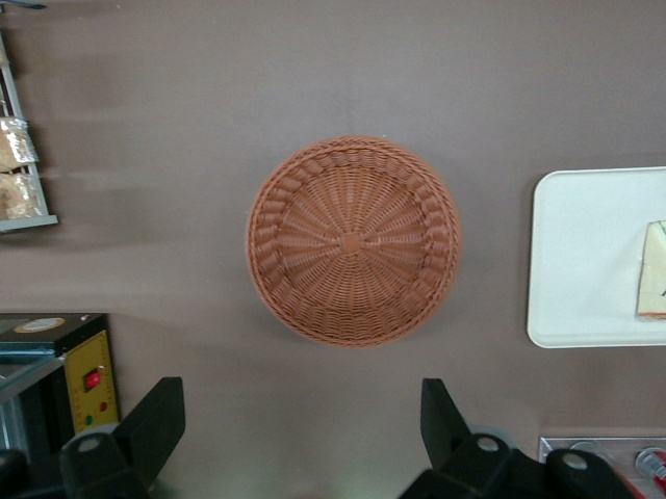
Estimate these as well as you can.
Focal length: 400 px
How far does point (x=337, y=400) lie from the point of view of this shot?
Answer:
0.652 metres.
What's the distance from my viewpoint to point (x=510, y=135)?
Answer:
It's 0.562 metres away.
How far is point (x=629, y=318) to point (x=510, y=135)?
Answer:
I'd say 0.331 metres.
I want to know how far point (x=462, y=313) is from the camera.
Answer:
Point (x=462, y=313) sits about 0.614 metres away.
Along the viewing direction, how far away is point (x=597, y=329)?
Answer:
Point (x=597, y=329) sits about 0.608 metres away.
how far is point (x=337, y=400) from point (x=552, y=441) in real life
Answer:
I'd say 0.351 metres.
i need the depth for point (x=629, y=318)
Answer:
Somewhere near 0.603 metres.
Please tell me the depth of point (x=552, y=441) as seen from the camera.
Answer:
Looks like 0.646 metres.
